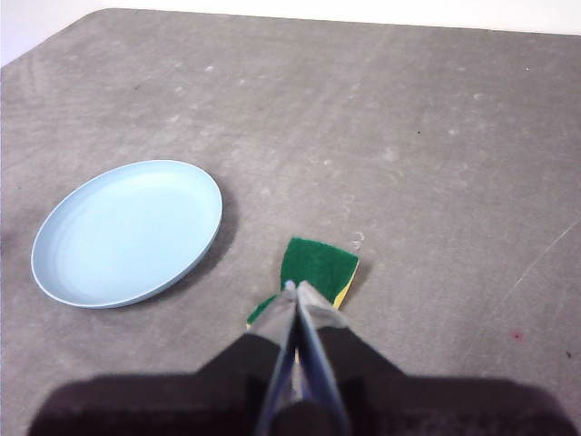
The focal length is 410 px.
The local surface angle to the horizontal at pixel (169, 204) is 2 deg.
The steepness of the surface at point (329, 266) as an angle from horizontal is 23 deg.
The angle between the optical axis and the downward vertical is 42 deg.
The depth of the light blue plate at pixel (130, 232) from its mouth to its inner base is 20 mm.
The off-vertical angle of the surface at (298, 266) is 73 deg.
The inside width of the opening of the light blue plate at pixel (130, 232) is 191 mm.
